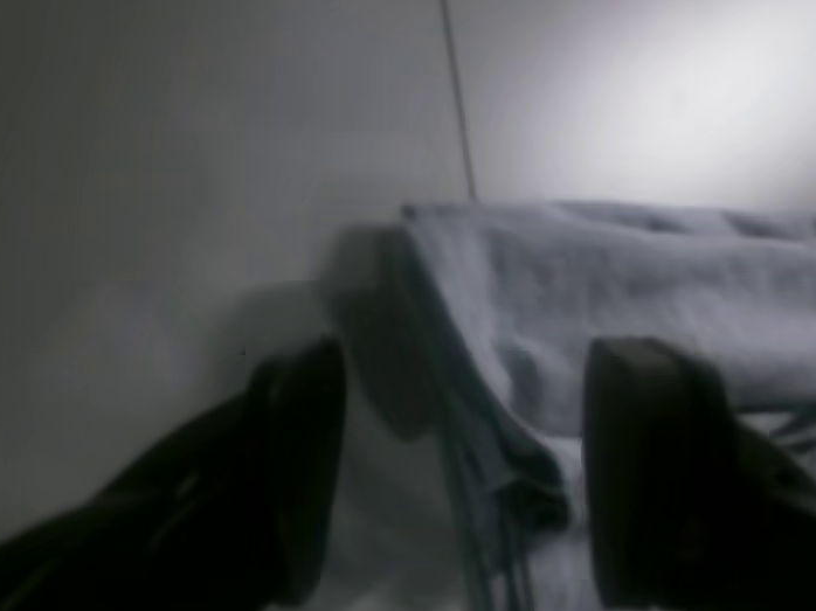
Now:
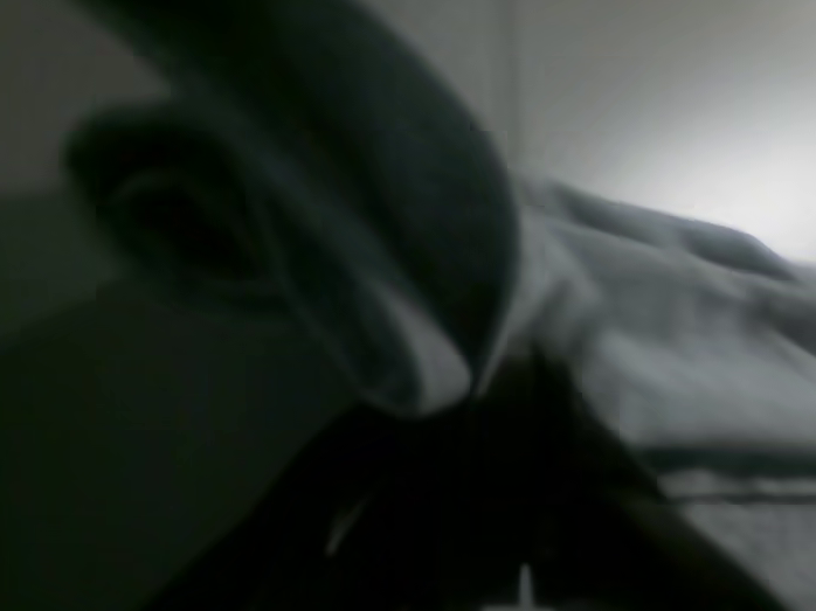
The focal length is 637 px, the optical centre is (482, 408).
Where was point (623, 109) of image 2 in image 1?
[575, 26]
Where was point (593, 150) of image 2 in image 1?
[545, 81]
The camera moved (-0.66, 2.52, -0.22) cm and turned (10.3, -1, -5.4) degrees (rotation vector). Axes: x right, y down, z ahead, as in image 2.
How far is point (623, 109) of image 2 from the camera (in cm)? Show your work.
Match in image 1: (575, 26)
Lens distortion: small
With the camera's turn undone = (575, 26) rotated by (-10.3, 1, 5.4) degrees = (606, 177)
Shift in y = 177 − 109 = 68 px
Pixels from centre = 177 − 408 = -231 px
Depth = (focal length × move down − pixels from centre × move ahead) / shift = (637 × 2.52 − (-231) × (-0.22)) / 68 = (1605.24 − 50.82) / 68 = 1554.42 / 68 = 22.9 cm
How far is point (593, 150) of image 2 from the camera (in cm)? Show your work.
Match in image 1: (545, 81)
Lens distortion: small
With the camera's turn undone = (545, 81) rotated by (-10.3, 1, 5.4) degrees = (575, 221)
Shift in y = 221 − 150 = 71 px
Pixels from centre = 221 − 408 = -187 px
Depth = (focal length × move down − pixels from centre × move ahead) / shift = (637 × 2.52 − (-187) × (-0.22)) / 71 = (1605.24 − 41.14) / 71 = 1564.1 / 71 = 22.0 cm
